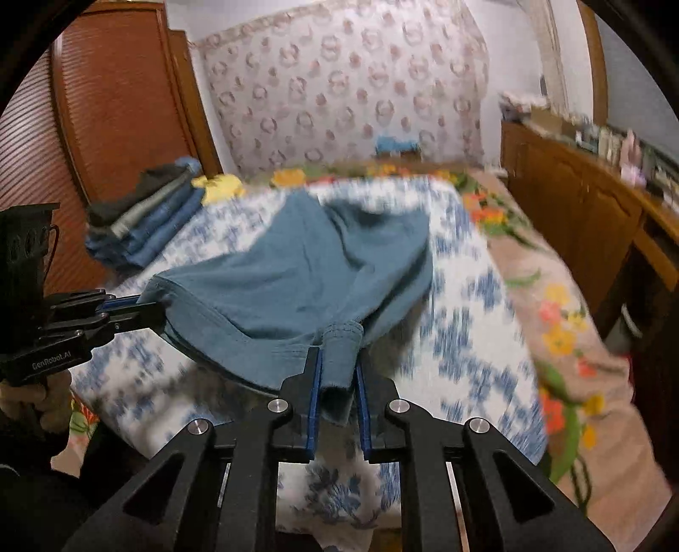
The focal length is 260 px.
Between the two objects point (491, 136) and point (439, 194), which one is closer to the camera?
point (439, 194)

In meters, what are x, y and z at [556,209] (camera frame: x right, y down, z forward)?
(1.252, -0.489, 1.078)

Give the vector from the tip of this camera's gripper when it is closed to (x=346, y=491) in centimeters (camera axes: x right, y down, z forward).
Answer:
(0.6, 8.4, 0.4)

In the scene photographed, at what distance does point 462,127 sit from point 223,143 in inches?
79.62

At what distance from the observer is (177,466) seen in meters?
0.06

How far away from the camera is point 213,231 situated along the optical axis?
1.485ft

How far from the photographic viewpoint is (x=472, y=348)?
0.20 meters

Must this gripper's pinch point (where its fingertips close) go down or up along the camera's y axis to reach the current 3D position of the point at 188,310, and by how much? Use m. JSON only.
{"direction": "up", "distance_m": 0.026}

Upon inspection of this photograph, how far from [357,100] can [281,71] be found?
65.1cm

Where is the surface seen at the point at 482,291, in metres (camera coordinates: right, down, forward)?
(0.147, -0.004, 0.242)

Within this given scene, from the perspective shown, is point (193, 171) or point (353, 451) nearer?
point (353, 451)

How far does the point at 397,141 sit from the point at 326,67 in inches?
32.05

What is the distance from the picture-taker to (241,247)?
0.38m

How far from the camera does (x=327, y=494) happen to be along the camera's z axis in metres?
0.13

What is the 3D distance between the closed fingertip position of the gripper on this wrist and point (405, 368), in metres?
0.09

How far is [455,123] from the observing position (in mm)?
1589

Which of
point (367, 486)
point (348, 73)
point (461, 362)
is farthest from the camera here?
point (348, 73)

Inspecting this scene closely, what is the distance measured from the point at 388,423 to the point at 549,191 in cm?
173.8

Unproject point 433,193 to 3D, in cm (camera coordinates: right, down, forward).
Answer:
(16.9, -17.5, 41.7)

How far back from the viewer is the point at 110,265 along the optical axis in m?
0.37

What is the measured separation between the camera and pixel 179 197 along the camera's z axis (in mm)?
446

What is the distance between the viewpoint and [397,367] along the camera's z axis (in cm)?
20.1

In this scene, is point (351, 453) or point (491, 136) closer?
point (351, 453)

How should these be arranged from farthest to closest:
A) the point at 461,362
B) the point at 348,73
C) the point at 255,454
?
1. the point at 348,73
2. the point at 461,362
3. the point at 255,454

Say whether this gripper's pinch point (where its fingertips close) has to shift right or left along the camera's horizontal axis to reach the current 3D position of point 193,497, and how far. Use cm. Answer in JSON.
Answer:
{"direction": "left", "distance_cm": 3.6}

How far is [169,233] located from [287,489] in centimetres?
47.5

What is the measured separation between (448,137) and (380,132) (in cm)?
53.1
